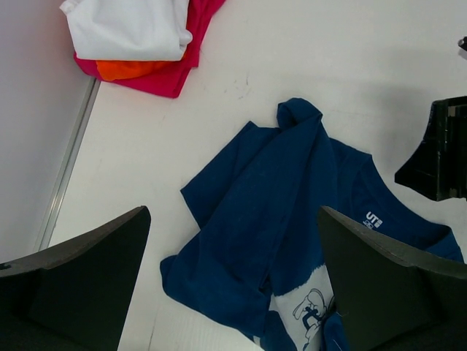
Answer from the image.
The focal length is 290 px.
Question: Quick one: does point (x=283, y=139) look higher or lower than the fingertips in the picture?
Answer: In the picture, point (x=283, y=139) appears higher than the fingertips.

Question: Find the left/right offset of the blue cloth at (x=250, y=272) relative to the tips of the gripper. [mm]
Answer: Just about 21 millimeters to the right.

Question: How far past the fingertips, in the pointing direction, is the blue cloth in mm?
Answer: I'd say 59 millimeters.

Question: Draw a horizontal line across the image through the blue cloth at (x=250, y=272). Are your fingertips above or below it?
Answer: In the image, the fingertips are above the blue cloth at (x=250, y=272).

